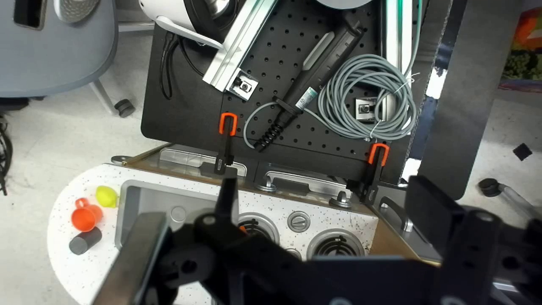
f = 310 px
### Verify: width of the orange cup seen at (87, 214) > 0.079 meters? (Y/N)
N

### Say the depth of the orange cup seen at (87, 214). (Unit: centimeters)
71 centimeters, roughly.

